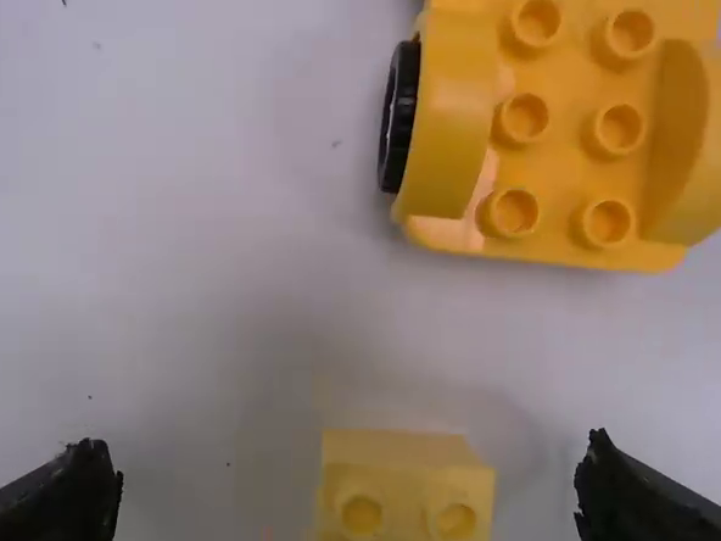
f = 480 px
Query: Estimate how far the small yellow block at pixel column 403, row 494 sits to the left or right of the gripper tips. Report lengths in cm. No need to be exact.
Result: right by 1
